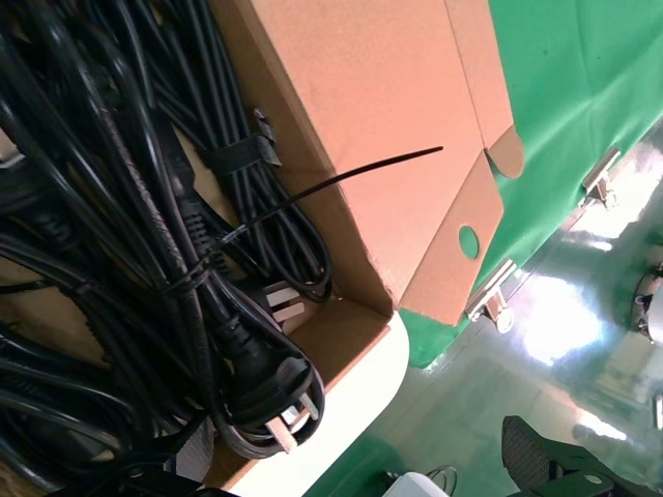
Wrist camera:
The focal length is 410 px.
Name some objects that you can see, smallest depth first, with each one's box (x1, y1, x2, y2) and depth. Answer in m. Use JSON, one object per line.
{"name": "black cable tie", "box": [158, 251, 220, 298], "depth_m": 0.158}
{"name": "black cable tie", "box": [65, 279, 99, 296], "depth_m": 0.163}
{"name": "black cable tie", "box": [0, 280, 53, 295], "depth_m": 0.176}
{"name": "black cable tie", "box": [218, 146, 443, 248], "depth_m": 0.183}
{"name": "black cable tie", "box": [198, 135, 262, 176], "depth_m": 0.186}
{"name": "cardboard box", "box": [0, 0, 523, 388], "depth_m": 0.196}
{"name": "white plastic object", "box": [224, 314, 409, 497], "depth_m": 0.298}
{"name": "metal clip", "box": [465, 259, 517, 333], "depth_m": 0.392}
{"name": "green tablecloth", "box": [401, 0, 663, 368], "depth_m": 0.402}
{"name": "metal clip", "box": [582, 148, 621, 209], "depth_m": 0.466}

